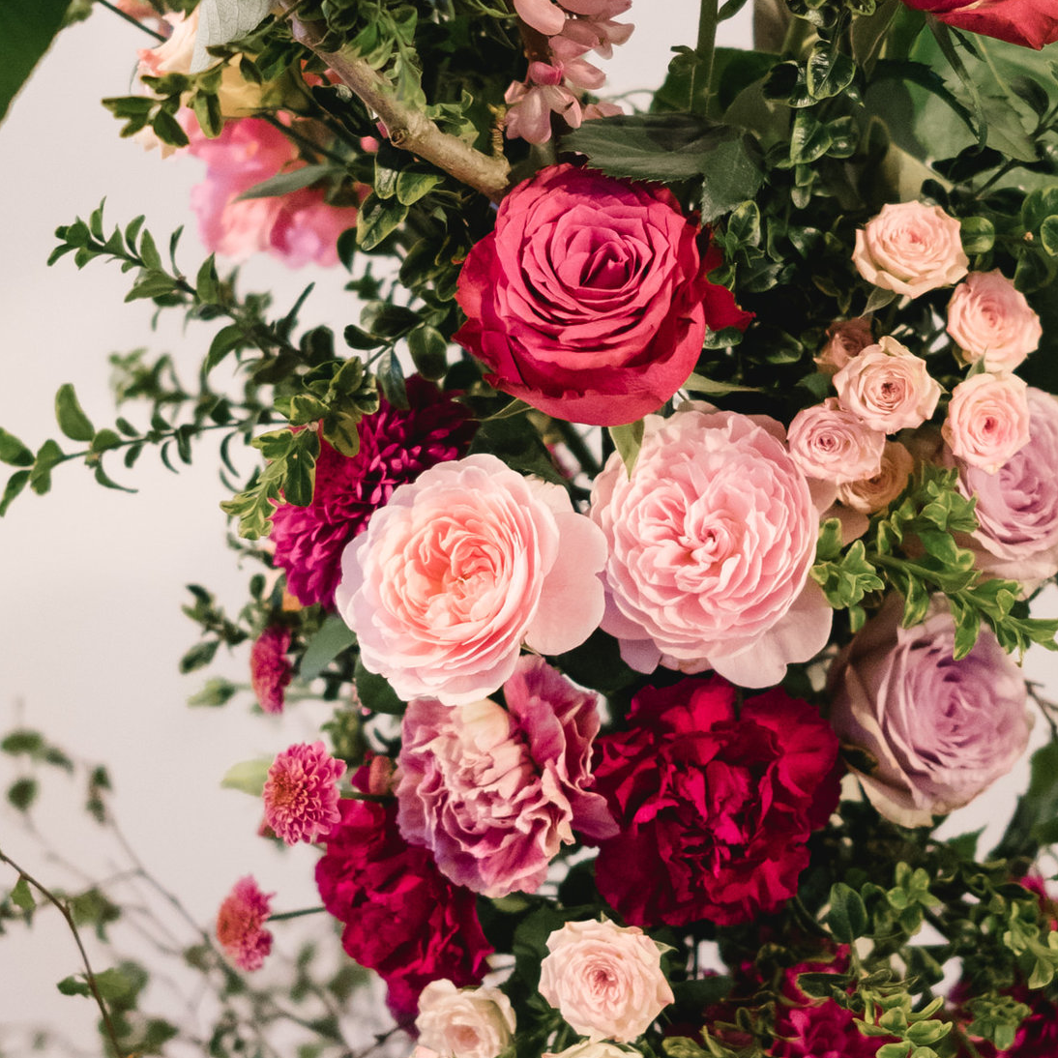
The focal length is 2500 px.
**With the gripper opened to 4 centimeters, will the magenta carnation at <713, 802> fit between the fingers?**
no

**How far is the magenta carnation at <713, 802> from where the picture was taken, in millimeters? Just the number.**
686

